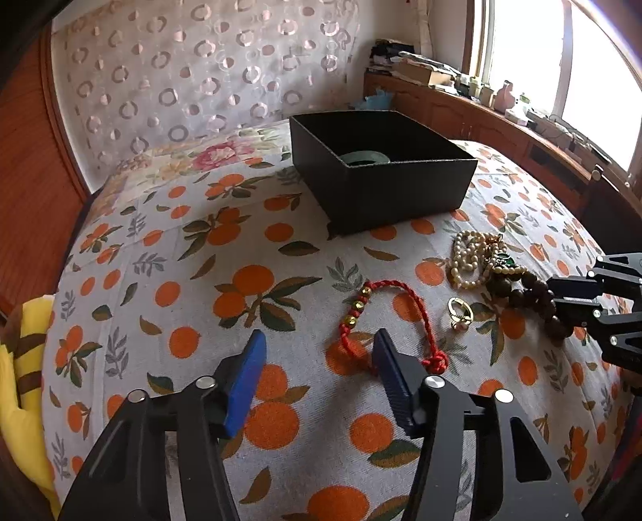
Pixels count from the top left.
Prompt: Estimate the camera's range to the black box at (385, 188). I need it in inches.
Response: The camera is 6.0 inches from the black box at (385, 188).

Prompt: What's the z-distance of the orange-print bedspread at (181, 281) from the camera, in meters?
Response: Roughly 0.151 meters from the viewpoint.

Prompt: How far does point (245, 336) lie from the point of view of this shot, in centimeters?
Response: It's roughly 12.8 centimeters from the lens.

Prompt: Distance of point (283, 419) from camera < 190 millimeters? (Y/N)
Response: Y

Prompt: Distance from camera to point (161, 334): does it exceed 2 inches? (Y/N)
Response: Y

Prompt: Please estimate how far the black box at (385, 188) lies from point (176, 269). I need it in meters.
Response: I'd say 0.157 meters.

